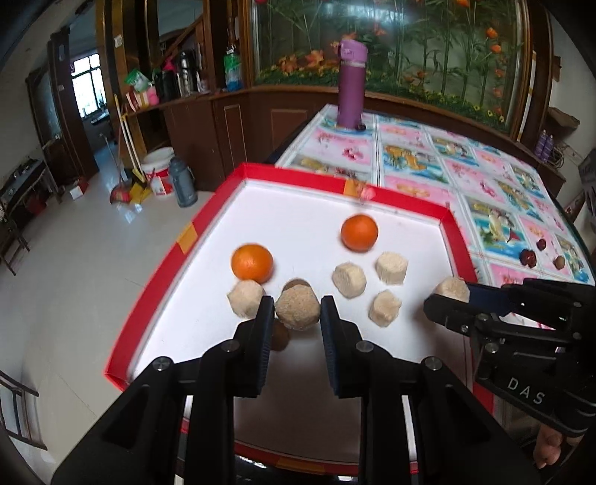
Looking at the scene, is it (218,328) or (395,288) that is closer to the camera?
(218,328)

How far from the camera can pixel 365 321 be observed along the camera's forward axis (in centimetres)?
15.4

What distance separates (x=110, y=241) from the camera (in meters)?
1.242

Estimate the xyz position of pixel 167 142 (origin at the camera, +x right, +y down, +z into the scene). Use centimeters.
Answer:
(-110.2, -89.3, 161.1)

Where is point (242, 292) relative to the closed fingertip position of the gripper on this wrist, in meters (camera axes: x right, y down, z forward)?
(-0.035, -0.004, 0.016)

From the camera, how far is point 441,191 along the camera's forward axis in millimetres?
294

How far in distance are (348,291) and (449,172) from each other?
1.171 feet

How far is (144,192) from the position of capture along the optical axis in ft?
5.146

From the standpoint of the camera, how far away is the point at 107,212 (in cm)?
149.2

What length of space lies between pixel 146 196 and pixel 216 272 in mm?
1881

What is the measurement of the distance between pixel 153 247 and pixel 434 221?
141.4 cm

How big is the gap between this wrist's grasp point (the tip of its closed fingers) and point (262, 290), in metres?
0.032

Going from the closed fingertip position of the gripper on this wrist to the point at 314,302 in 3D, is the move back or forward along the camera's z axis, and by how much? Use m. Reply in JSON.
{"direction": "back", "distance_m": 0.019}

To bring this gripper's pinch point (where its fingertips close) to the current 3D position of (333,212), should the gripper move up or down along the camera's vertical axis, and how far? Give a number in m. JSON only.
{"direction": "up", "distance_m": 0.070}

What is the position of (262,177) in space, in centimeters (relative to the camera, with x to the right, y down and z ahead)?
(-3.9, -8.0, 26.0)

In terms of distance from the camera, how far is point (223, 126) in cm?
121.4

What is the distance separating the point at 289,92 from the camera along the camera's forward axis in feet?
3.535

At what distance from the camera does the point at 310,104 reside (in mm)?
1110

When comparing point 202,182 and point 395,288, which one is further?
point 202,182

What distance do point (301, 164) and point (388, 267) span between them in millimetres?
208

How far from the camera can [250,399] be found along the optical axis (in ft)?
0.381

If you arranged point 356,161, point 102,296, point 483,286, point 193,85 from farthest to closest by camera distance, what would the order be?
point 193,85, point 102,296, point 356,161, point 483,286

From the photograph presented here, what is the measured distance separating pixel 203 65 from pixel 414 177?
1522mm

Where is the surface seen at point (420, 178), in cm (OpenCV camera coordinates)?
(20.0, -10.8, 31.7)

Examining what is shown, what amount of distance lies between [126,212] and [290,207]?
1.849m

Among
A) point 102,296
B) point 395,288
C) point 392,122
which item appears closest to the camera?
point 395,288

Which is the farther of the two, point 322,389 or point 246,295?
point 246,295
